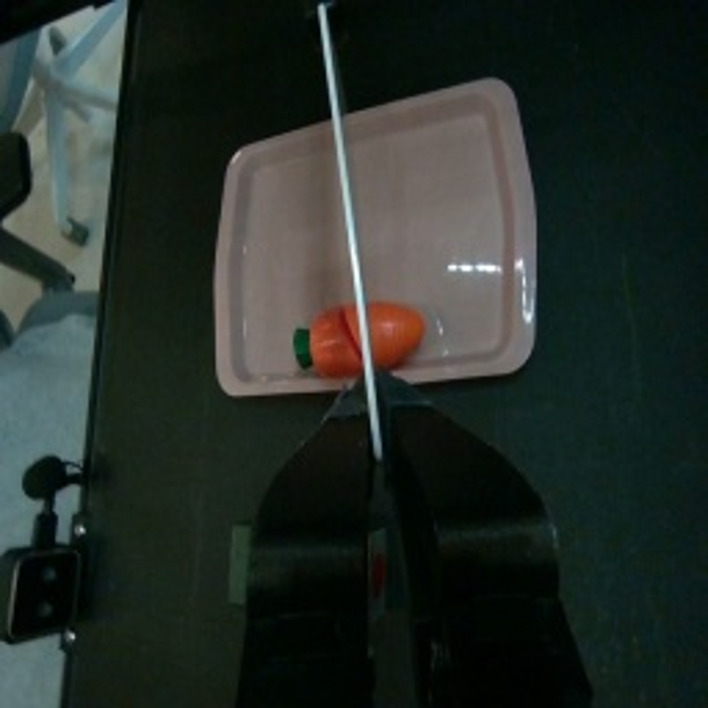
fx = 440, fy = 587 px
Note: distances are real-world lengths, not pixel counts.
Q1. Based on this photo, what's the distance between point x=620, y=607 and point x=217, y=366?
A1. 0.281 metres.

Q2. Camera-to-point x=620, y=607 range?
A2. 0.226 metres.

Q3. Please tell me the depth of point x=336, y=294 as seen from the camera.
A3. 0.315 metres.

Q4. Find the depth of point x=109, y=460.
A4. 0.360 metres.

Q5. Estimate how far from the lens point x=178, y=42 is.
A5. 0.432 metres.

Q6. Measure the straight-line distance from point x=316, y=457 to point x=336, y=294.
A6. 0.228 metres.

Q7. How far away does point x=217, y=366 sit from the point where this was shot?
A7. 0.329 metres.

